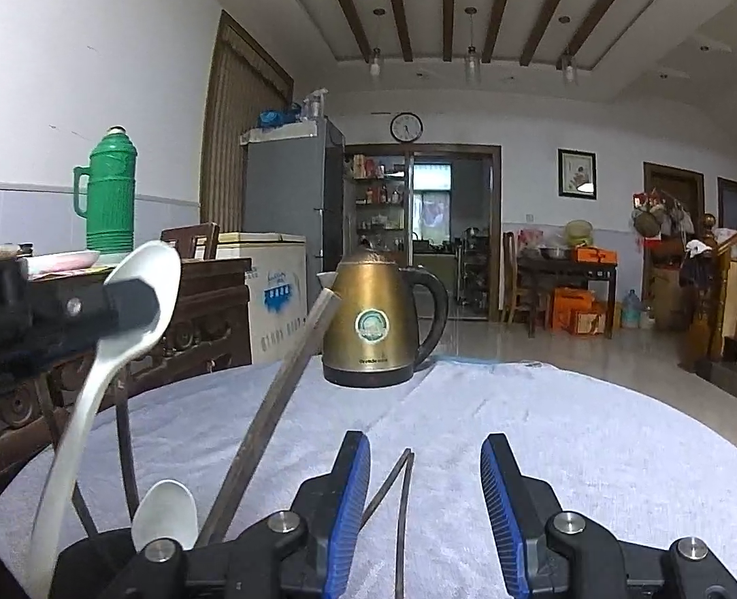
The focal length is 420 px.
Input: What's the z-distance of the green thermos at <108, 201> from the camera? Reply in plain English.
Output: Depth: 82.2 cm.
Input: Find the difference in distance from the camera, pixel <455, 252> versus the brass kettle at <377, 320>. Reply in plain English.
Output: Around 429.3 cm deeper.
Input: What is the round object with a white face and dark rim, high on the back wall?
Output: A wall clock.
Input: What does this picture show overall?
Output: A gripper reaches over a cloth-covered round table with a kettle and spoons on it, in a home with a fridge, wooden furniture and a doorway behind.
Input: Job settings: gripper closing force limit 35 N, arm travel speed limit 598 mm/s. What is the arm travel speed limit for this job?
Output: 598 mm/s
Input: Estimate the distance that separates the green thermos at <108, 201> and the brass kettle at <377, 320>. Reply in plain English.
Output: Roughly 70.1 cm in a straight line.
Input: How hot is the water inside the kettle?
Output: The photo can't show the temperature of anything inside the kettle, so I can't tell.
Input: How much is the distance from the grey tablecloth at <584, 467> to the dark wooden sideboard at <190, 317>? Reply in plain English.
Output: approx 75.5 cm
